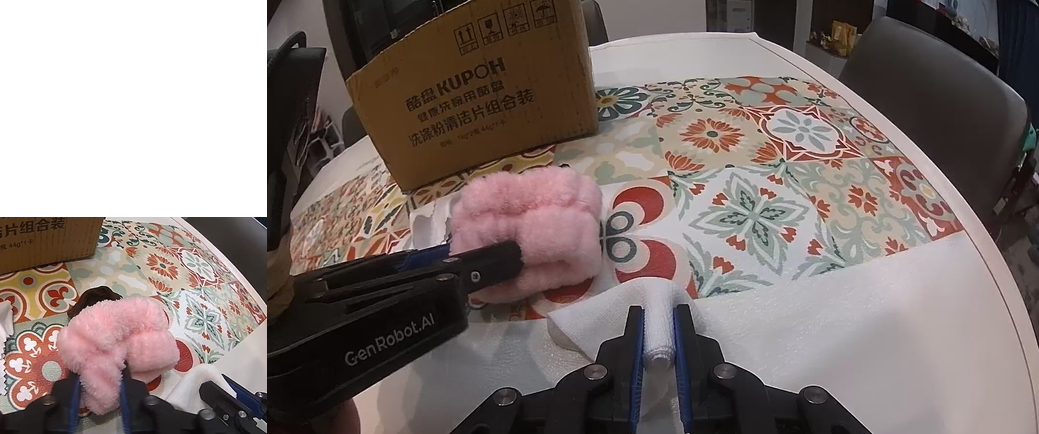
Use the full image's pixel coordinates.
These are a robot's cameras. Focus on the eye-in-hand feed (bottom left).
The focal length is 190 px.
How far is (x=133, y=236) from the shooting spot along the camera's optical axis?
288 millimetres

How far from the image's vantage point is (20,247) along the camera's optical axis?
0.140m

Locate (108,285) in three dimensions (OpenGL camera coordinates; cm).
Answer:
(-2.7, 4.3, -19.7)

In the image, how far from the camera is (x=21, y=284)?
15.7cm

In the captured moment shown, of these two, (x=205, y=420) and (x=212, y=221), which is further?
(x=212, y=221)

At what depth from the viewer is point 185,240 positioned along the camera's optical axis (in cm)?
36.2

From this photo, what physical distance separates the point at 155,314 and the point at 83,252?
0.123 m

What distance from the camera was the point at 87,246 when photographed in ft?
0.629

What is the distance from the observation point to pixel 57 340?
10.4 cm

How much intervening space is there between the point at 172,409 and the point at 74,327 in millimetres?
69

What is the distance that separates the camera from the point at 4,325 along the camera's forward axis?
0.389 ft

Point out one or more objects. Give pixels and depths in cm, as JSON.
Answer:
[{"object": "fluffy pink towel", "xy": [116, 337], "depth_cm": 11.1}]

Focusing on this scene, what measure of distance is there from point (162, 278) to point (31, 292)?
16.3cm

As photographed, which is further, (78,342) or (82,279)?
(82,279)

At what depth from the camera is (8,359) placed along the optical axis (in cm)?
11.6

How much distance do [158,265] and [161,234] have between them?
0.126 metres

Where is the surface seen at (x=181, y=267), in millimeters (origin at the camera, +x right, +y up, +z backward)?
(79, 91, -280)
